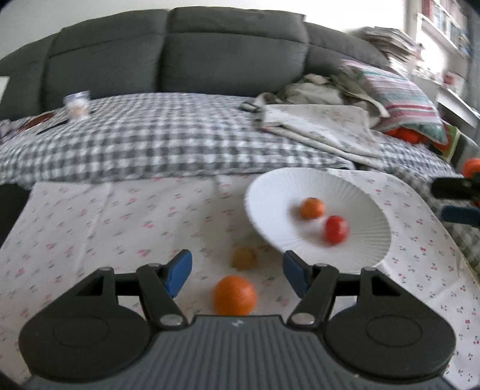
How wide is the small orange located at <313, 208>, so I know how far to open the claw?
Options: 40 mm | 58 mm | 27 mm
40 mm
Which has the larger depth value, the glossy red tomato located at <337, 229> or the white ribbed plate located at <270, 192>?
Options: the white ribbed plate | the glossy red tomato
the white ribbed plate
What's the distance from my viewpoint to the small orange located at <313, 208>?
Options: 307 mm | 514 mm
307 mm
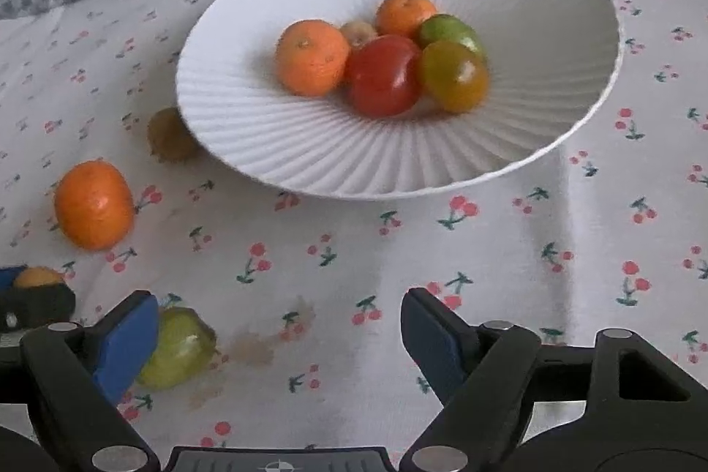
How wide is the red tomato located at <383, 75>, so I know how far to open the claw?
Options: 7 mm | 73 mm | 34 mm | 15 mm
34 mm
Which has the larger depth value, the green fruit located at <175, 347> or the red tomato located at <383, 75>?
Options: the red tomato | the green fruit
the red tomato
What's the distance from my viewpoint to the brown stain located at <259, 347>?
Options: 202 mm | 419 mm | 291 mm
202 mm
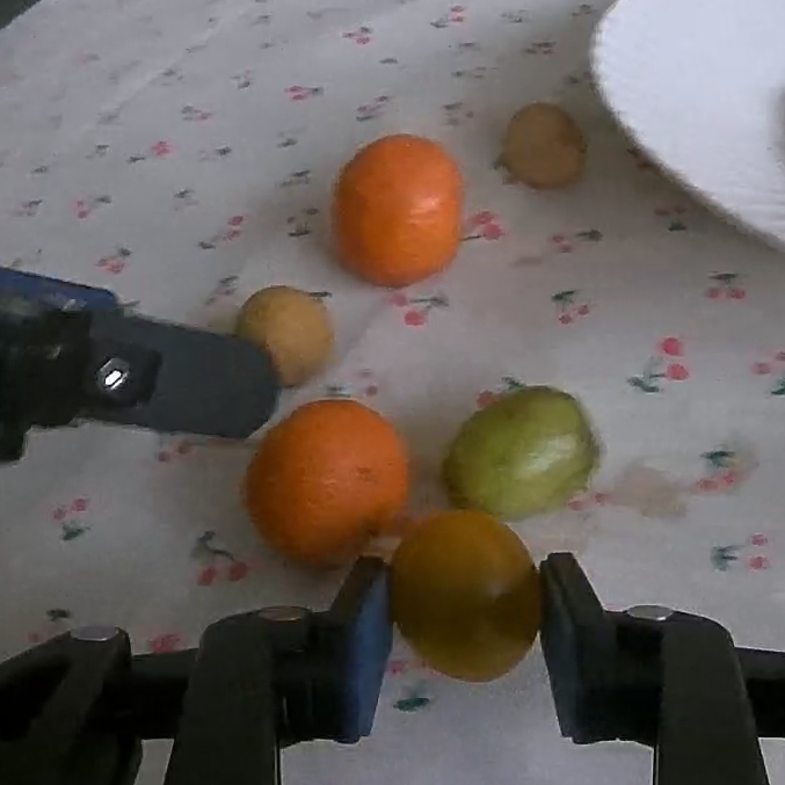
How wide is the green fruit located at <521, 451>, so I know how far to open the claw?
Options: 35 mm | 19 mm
35 mm
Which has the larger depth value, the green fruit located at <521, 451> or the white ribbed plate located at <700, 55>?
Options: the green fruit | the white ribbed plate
the white ribbed plate
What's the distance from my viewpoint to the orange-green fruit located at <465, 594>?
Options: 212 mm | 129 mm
129 mm
